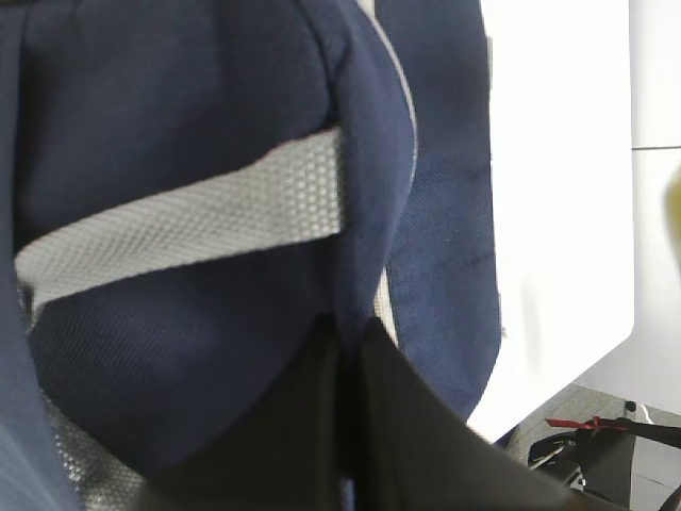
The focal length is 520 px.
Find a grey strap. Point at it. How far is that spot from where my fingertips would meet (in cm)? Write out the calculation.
Where the fingertips would meet: pixel (350, 376), depth ≈ 12.0 cm
Grey strap: pixel (190, 228), depth ≈ 10.9 cm
Forward = object depth - fingertip depth = 10.9 - 12.0 = -1.1 cm
Right of the fingertips ≈ -3.3 cm
Down from the fingertips ≈ -3.4 cm
Straight-line distance = sqrt(forward^2 + right^2 + down^2) = sqrt((-1.1)^2 + (-3.3)^2 + (-3.4)^2) = 4.9 cm
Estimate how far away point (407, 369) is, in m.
0.093
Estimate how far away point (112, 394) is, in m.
0.134
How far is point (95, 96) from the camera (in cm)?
12.3
